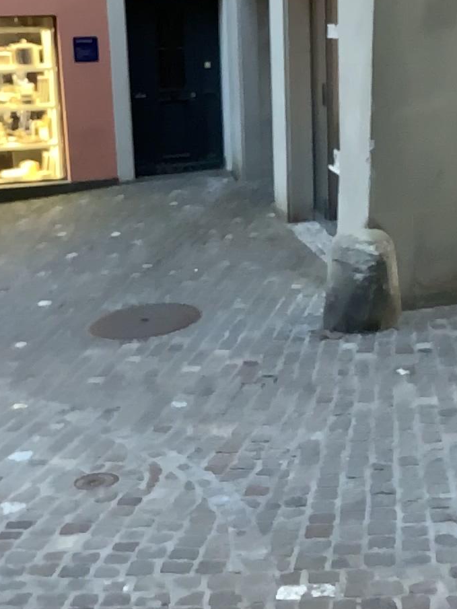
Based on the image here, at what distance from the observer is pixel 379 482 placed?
4.08 m

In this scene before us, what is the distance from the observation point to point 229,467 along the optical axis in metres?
4.35

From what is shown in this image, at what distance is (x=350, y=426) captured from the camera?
15.4 feet

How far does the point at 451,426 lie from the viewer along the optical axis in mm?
4582

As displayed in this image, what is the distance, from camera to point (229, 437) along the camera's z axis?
4684 mm

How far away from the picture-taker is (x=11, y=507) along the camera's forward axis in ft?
13.2
